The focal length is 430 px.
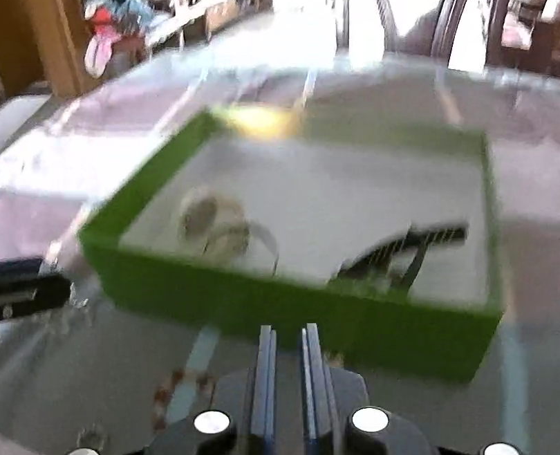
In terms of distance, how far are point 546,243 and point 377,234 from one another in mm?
154

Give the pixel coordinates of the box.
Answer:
(296, 299)

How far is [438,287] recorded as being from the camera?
0.295 m

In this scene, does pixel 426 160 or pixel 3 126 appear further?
pixel 3 126

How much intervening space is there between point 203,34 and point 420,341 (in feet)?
12.800

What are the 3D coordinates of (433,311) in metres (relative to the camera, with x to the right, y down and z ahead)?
(0.077, 0.042, 0.203)

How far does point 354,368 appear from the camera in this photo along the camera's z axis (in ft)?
0.840

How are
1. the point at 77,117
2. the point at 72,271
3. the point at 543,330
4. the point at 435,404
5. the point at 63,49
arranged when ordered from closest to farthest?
the point at 435,404
the point at 543,330
the point at 72,271
the point at 77,117
the point at 63,49

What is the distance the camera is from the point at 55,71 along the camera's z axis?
2.980 meters

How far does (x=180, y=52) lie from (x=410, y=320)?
2.632 ft

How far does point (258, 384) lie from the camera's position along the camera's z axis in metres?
0.093

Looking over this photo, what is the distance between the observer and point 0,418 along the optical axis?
0.239 metres

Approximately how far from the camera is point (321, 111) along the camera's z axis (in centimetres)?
54.1

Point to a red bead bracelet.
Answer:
(169, 393)

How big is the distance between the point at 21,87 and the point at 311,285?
163.39 inches

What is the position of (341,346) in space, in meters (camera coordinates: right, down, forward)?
(0.036, 0.071, 0.247)

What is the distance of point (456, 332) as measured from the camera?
0.682ft

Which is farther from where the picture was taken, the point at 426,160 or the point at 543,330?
the point at 426,160

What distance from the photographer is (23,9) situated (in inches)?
106.55
